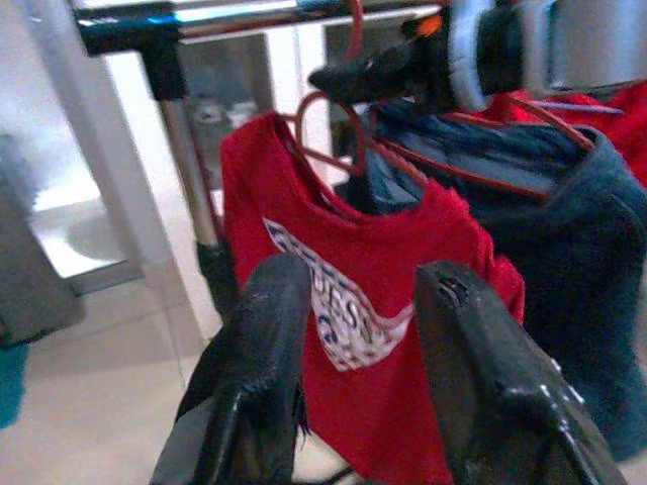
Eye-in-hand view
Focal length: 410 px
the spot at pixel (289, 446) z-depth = 6.7 centimeters
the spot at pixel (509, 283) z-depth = 30.7 centimeters
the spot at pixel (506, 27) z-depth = 22.8 centimeters
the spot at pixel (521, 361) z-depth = 6.2 centimeters
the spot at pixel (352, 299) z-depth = 44.7 centimeters
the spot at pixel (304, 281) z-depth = 8.9 centimeters
